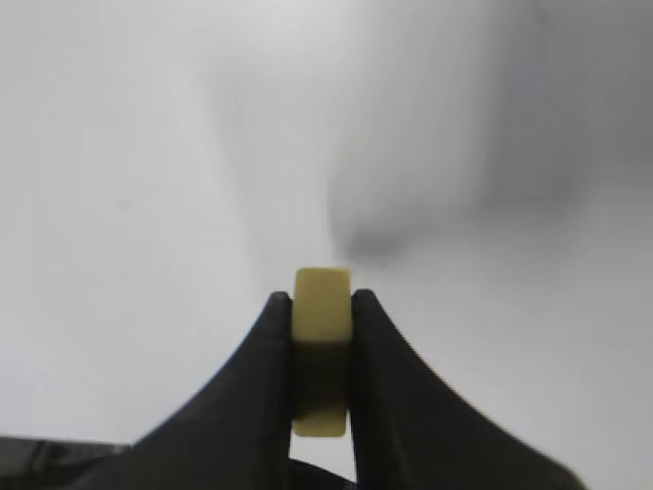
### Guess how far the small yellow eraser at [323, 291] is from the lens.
10.6 centimeters

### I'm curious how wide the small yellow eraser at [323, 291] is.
1.1 centimeters

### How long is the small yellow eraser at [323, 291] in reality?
3.6 centimeters

